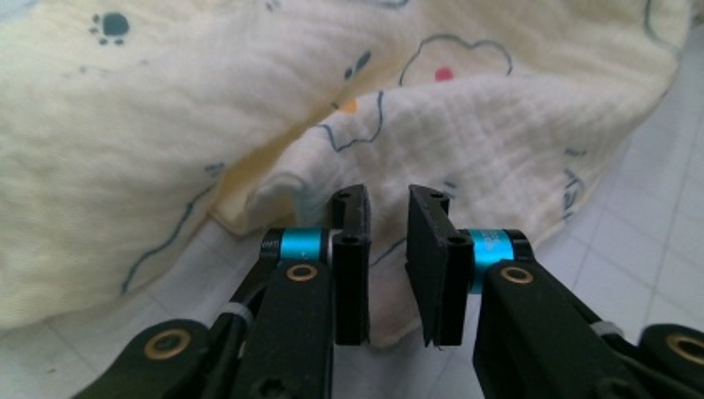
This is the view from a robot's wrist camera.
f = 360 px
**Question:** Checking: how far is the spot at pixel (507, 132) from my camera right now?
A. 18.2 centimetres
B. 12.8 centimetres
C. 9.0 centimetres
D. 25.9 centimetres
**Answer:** B. 12.8 centimetres

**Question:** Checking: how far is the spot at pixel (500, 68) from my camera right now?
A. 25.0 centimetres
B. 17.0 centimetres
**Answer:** B. 17.0 centimetres

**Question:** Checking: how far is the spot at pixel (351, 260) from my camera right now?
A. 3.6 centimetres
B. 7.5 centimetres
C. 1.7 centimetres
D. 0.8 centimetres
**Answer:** B. 7.5 centimetres

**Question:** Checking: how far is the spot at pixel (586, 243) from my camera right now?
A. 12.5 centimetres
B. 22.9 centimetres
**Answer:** A. 12.5 centimetres

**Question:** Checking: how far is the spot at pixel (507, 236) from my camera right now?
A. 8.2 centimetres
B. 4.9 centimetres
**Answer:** A. 8.2 centimetres

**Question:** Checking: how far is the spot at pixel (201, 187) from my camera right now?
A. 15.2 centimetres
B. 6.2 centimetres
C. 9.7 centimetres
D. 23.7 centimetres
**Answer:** C. 9.7 centimetres

